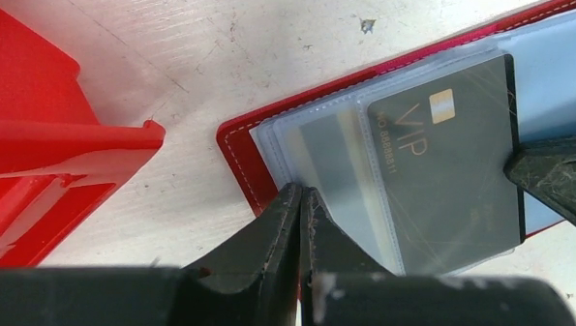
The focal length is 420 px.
> Q: distance between the card holder at (x=241, y=156) and point (x=273, y=102)?
A: 1 cm B: 2 cm
B
> How much farther into the scene does point (x=458, y=158) lie than point (x=297, y=207)? Round it.
2 cm
> What's the length of the vector from the grey credit card at (x=449, y=170) to point (x=153, y=73)?
A: 11 cm B: 6 cm C: 3 cm D: 2 cm
A
> How far is point (x=458, y=158) away from point (x=294, y=122)?
A: 4 cm B: 6 cm
B
> Taking depth into account, what's the distance between point (x=297, y=207) and point (x=507, y=258)?
A: 7 cm B: 14 cm
B
> how far away is the grey credit card at (x=449, y=170) from the camera in this shot
A: 10 cm B: 15 cm
B
> Is the card holder at (x=241, y=156) at less than 36 cm from the camera?
A: Yes B: No
A
